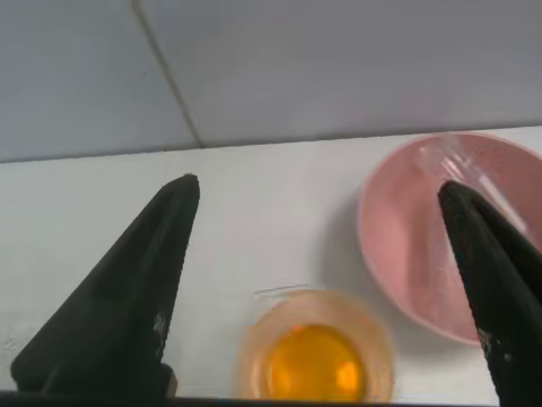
the spot at x=52, y=311 observed depth (centimetres): 30.6
distant one of the spot at x=268, y=354, the spot at x=44, y=207: spot at x=44, y=207
estimated depth of the spot at x=388, y=97 (centimetres): 31.3
